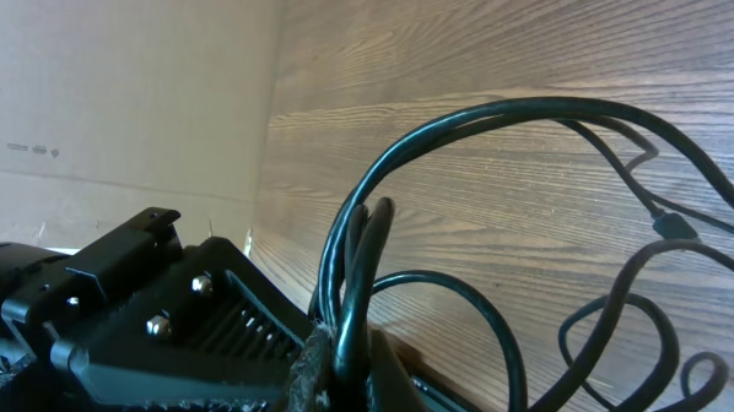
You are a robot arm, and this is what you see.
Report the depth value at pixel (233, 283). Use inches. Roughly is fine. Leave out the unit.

6

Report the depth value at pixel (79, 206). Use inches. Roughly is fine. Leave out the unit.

32

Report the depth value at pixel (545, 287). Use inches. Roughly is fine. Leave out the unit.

16

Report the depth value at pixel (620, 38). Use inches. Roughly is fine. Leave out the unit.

15

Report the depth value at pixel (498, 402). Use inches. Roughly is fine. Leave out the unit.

17

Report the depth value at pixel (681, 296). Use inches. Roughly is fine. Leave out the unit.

13

